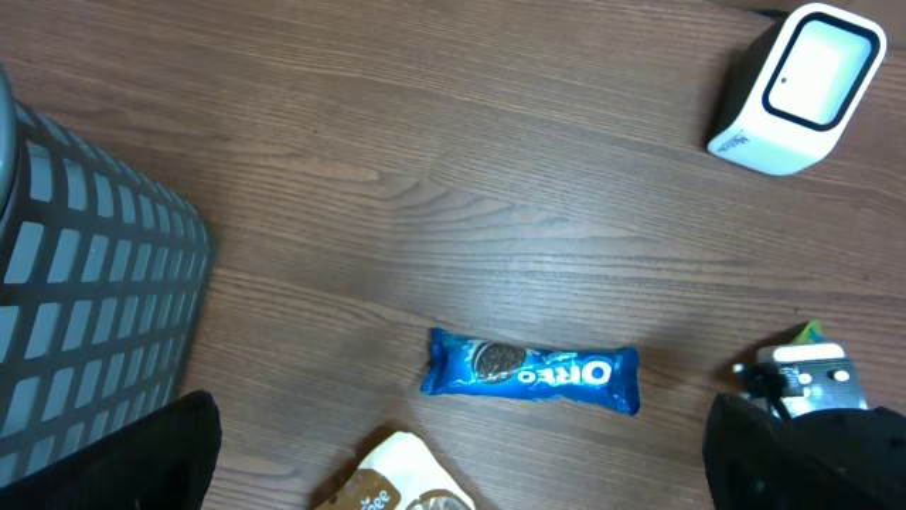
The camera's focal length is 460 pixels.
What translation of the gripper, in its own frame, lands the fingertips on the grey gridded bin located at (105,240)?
Left: 183 mm, down: 25 mm, forward: 147 mm.
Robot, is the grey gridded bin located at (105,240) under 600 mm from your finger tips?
Yes.
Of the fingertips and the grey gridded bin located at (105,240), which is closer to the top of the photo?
The grey gridded bin located at (105,240).
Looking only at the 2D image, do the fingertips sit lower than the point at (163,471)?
No.
